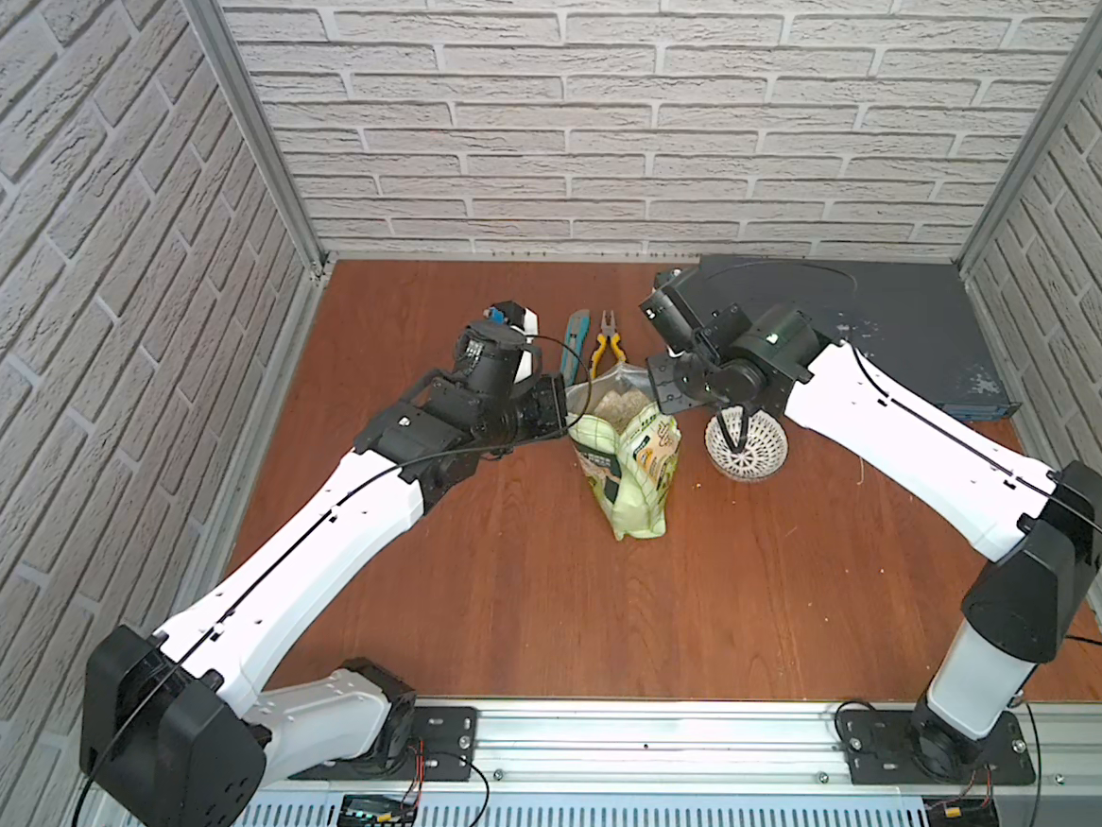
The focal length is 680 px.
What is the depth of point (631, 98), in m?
1.028
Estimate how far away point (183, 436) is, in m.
0.897
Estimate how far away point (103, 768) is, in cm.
42.0
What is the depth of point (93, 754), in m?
0.418
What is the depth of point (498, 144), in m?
1.089
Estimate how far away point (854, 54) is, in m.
0.971
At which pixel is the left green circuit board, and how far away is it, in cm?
(355, 812), 73.8 cm
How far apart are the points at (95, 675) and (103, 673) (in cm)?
0.5
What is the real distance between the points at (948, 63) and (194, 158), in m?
1.051
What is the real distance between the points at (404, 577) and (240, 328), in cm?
46.4
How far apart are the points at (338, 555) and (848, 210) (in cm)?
100.7
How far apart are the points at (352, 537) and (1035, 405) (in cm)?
104.6
